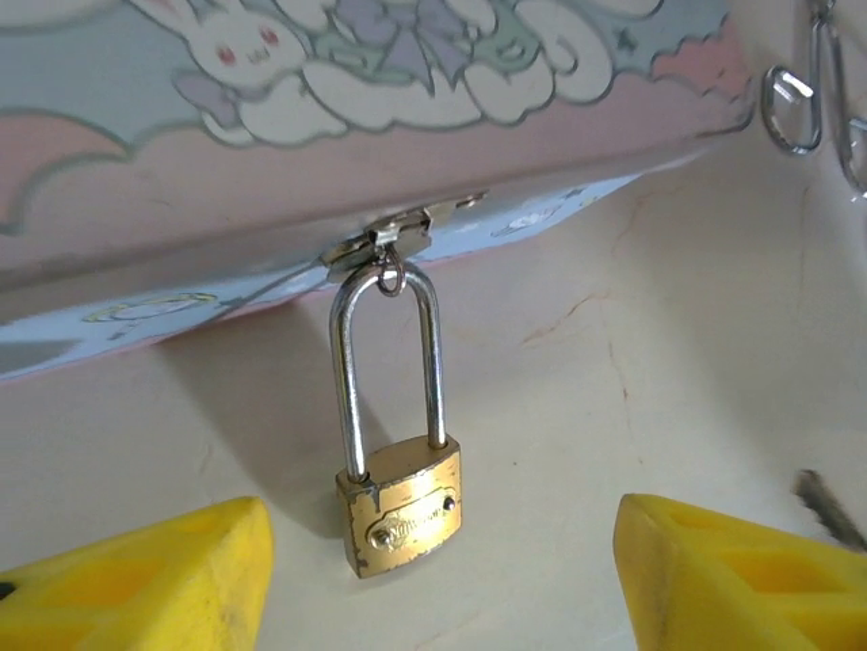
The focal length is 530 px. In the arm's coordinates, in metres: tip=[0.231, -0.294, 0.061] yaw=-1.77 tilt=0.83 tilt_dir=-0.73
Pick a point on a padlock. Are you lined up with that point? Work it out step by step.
Padlock: at (398, 494)
Spot straight below the gripper: (383, 510)
Error right in the image ≈ 0.004 m
Error up in the image ≈ 0.003 m
Image right, in the arm's axes = (cos(yaw), sin(yaw)) = (cos(-1.77), sin(-1.77)) = (-0.198, -0.980)
Image up, in the arm's axes = (-sin(yaw), cos(yaw)) = (0.980, -0.198)
Move = error right × image right + error up × image up = 0.004 × (-0.198, -0.980) + 0.003 × (0.980, -0.198) = (0.002, -0.005) m
Goal = tip + move = (0.231, -0.294) + (0.002, -0.005) = (0.233, -0.299) m
Distance to move = √(0.002² + (-0.005)²) = 0.005 m
Lined up (within 0.02 m)? 0.005 < 0.02, so yes
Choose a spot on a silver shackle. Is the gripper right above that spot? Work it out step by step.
Silver shackle: at (371, 274)
Spot straight below the gripper: (383, 510)
Error right in the image ≈ -0.012 m
Error up in the image ≈ 0.045 m
Image right, in the arm's axes = (cos(yaw), sin(yaw)) = (cos(-1.77), sin(-1.77)) = (-0.198, -0.980)
Image up, in the arm's axes = (-sin(yaw), cos(yaw)) = (0.980, -0.198)
Move = error right × image right + error up × image up = -0.012 × (-0.198, -0.980) + 0.045 × (0.980, -0.198) = (0.046, 0.003) m
Goal = tip + move = (0.231, -0.294) + (0.046, 0.003) = (0.277, -0.291) m
Distance to move = √(0.046² + 0.003²) = 0.046 m
Lined up (within 0.02 m)? 0.046 ≥ 0.02, so no
